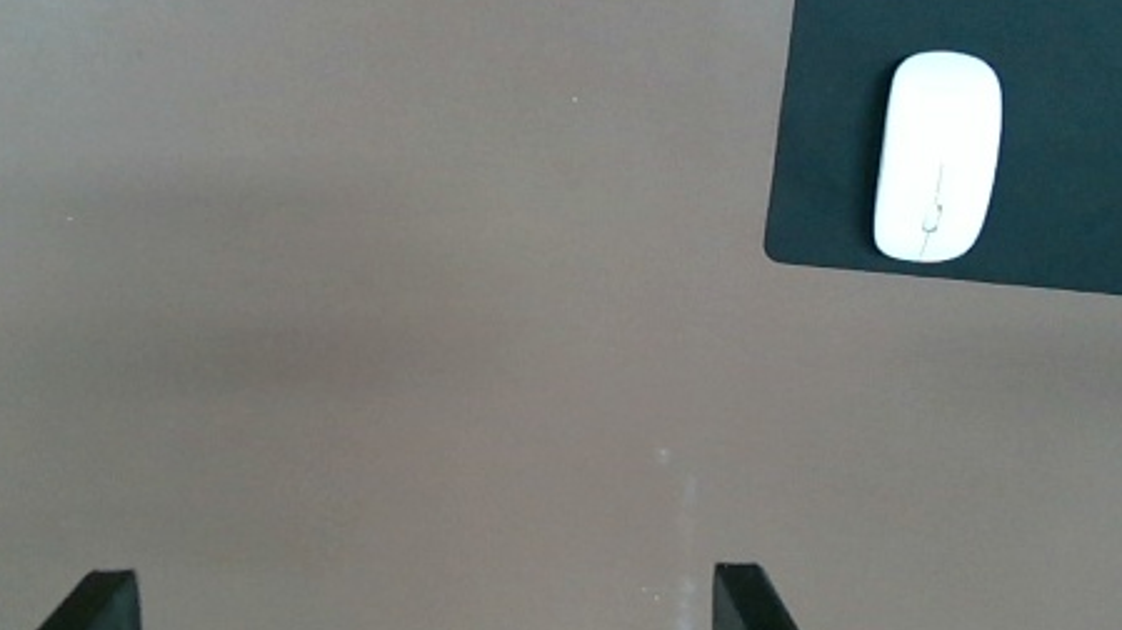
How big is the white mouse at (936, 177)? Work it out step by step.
Actual span ≈ 11.0 cm
Endpoints: (924, 261), (954, 53)
Span in pixels = √((954 − 924)² + (261 − 53)²) = 210 px
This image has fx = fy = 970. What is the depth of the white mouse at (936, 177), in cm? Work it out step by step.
Depth = focal length × actual span / span in pixels = 970 × 11.0 / 210 = 50.8 cm
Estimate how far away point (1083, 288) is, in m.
0.526
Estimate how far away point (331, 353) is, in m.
0.571
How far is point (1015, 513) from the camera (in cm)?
55.3
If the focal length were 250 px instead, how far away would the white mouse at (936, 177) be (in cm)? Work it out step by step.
Depth = focal length × actual span / span in pixels = 250 × 11.0 / 210 = 13.1 cm
